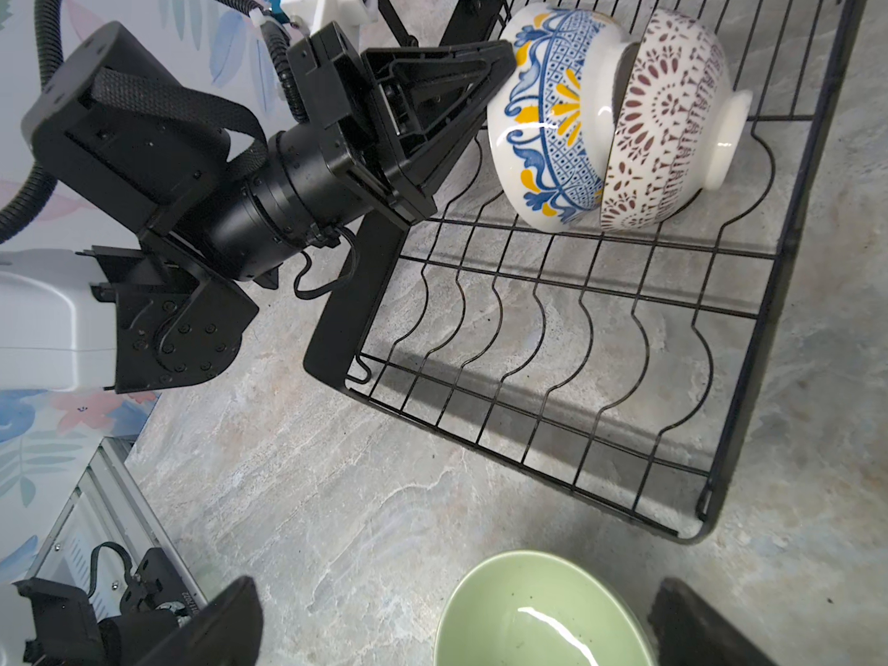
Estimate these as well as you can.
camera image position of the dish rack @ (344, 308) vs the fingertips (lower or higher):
higher
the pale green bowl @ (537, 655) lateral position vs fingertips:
2 inches to the right
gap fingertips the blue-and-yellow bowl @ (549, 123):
9 inches
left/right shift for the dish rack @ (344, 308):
4 inches to the left
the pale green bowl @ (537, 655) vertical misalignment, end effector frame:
7 inches down
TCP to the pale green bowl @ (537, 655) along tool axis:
4 inches
